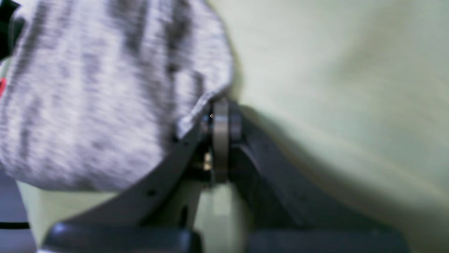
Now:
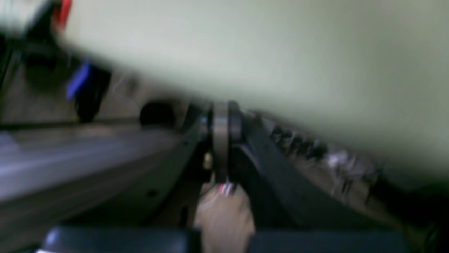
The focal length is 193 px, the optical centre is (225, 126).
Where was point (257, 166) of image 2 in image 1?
on the gripper
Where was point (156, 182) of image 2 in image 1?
on the gripper
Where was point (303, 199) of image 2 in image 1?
on the gripper
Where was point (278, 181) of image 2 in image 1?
on the gripper
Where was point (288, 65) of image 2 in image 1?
out of view
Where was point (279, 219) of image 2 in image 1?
on the gripper
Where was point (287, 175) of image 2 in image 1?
on the gripper
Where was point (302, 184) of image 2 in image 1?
on the gripper
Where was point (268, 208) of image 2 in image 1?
on the gripper
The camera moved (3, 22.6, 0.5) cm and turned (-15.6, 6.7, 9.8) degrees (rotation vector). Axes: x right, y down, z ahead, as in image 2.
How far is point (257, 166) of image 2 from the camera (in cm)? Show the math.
Match in image 1: it moves with the camera, so can't triangulate
Depth by eye ≈ 7.2 cm
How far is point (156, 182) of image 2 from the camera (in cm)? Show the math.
Match in image 1: it moves with the camera, so can't triangulate
Depth by eye ≈ 6.2 cm
